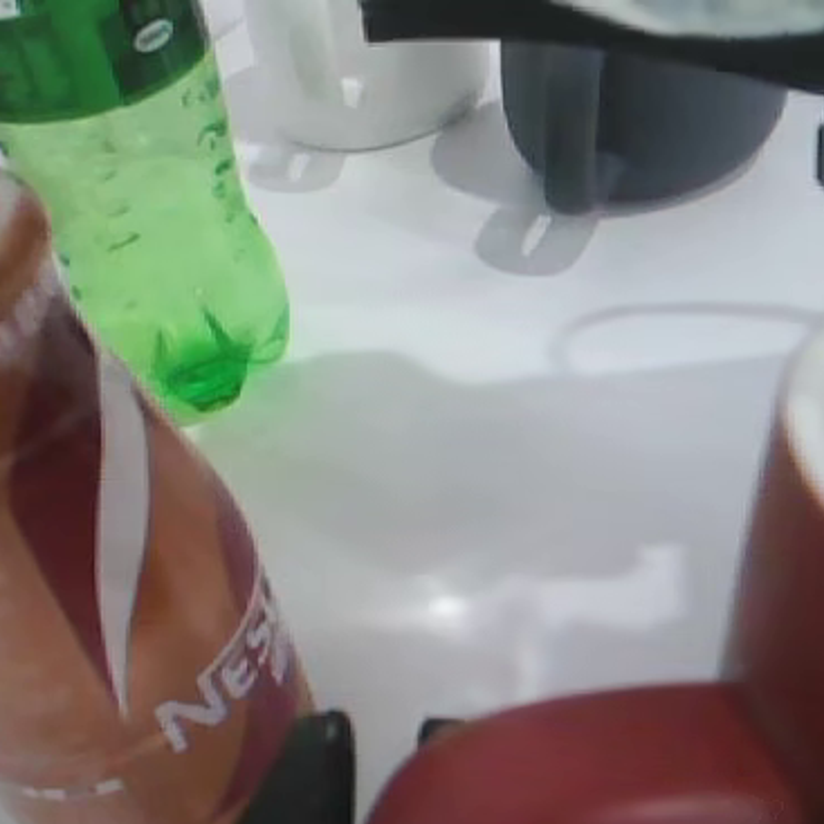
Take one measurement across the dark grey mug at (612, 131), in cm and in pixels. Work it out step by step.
Real span ≈ 8.0 cm
Edges: (511, 126), (766, 139)
Span in the image = √((766 - 511)² + (139 - 126)²) = 255 px
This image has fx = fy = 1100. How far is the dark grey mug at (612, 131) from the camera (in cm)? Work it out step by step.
Distance from the camera = focal length · real span / span in the image = 1100 · 8.0 / 255 = 34.5 cm
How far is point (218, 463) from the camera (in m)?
0.303
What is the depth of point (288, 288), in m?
0.359
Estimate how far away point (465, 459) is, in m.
0.285
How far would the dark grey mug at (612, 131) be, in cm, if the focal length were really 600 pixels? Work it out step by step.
Distance from the camera = focal length · real span / span in the image = 600 · 8.0 / 255 = 18.8 cm
